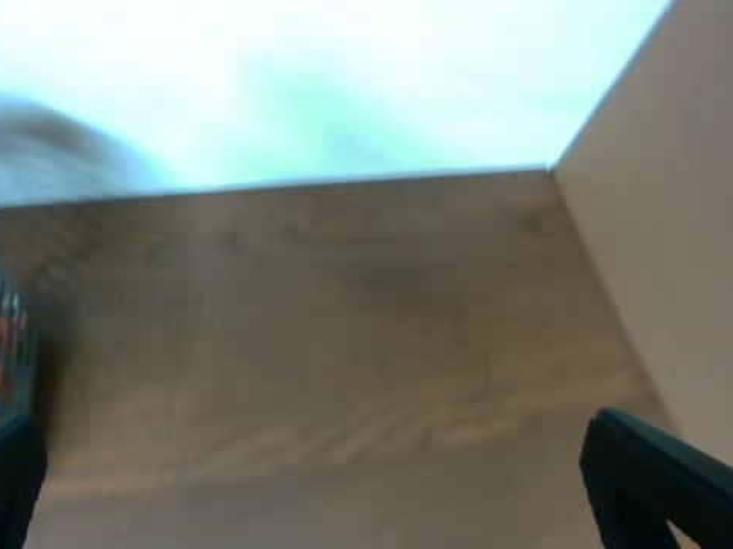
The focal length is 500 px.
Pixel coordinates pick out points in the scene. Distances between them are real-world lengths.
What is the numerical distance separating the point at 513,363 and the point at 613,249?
20.0cm

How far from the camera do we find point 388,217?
65.5 cm

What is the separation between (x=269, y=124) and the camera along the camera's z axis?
0.558 metres

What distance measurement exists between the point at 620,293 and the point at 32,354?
2.209ft

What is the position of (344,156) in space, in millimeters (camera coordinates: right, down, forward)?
(-29, -151, 632)

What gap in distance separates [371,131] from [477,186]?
18.5 cm

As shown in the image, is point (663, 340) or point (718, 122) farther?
point (663, 340)

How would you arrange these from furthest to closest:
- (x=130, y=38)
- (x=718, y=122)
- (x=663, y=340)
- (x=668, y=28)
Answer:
(x=663, y=340), (x=668, y=28), (x=718, y=122), (x=130, y=38)

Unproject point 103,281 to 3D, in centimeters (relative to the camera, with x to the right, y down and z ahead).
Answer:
(-30.6, 0.8, 54.7)

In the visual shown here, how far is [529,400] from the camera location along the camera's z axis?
56.2cm

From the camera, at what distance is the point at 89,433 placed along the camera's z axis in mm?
467

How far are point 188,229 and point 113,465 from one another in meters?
0.283

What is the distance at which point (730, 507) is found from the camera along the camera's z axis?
67 millimetres

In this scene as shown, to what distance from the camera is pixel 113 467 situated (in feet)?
1.494

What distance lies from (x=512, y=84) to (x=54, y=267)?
0.575m

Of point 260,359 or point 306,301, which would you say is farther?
point 306,301

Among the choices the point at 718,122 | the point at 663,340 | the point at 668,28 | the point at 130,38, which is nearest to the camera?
the point at 130,38

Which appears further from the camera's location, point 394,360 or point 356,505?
point 394,360

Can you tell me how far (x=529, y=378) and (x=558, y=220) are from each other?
0.785 ft

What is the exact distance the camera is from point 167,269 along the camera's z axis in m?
0.568

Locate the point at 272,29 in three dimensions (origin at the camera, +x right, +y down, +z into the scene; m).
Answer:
(-0.089, -0.232, 0.458)

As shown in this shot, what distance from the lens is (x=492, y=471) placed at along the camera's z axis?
0.516 metres

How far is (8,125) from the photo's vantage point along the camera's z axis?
47.9 cm
